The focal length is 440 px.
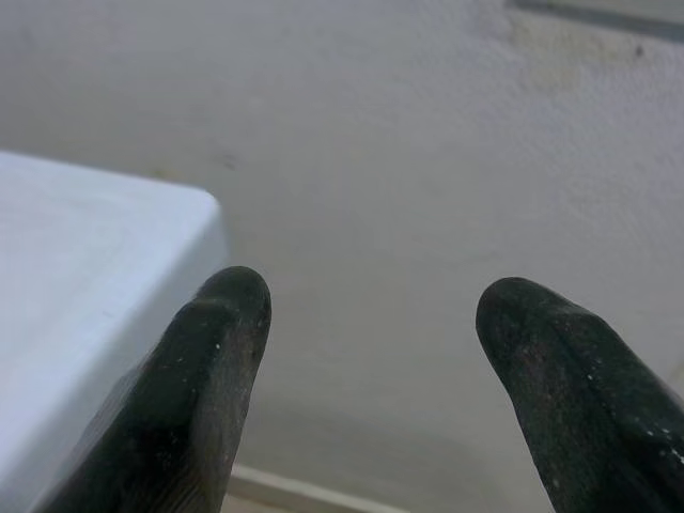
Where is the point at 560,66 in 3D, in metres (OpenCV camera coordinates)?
(0.145, -0.128, 0.294)

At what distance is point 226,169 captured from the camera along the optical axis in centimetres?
40.2

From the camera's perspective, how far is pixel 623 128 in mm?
311

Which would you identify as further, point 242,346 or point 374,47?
point 374,47

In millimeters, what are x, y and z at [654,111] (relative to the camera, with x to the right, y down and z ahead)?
(213, -100, 300)

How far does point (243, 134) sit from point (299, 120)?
0.180 ft

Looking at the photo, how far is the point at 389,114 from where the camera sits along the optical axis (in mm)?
340

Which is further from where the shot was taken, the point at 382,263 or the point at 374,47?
the point at 382,263

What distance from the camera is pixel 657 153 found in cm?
31.7

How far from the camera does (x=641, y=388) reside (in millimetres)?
61

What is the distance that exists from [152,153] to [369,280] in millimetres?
243

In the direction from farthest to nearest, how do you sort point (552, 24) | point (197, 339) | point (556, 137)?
point (556, 137) → point (552, 24) → point (197, 339)

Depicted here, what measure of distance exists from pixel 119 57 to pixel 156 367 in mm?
384

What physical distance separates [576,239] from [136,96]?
40.1 centimetres

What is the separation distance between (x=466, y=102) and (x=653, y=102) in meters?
0.124

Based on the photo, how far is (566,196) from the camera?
34.9 cm

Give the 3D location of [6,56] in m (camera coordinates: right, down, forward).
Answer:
(-0.299, -0.175, 0.381)

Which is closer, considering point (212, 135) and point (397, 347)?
point (212, 135)

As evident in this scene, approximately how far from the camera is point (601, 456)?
0.061 metres

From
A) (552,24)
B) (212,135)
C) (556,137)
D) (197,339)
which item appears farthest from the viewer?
(212,135)

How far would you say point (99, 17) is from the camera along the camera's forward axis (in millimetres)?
343

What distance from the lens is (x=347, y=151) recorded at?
0.366m

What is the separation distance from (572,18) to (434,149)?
12.2 cm
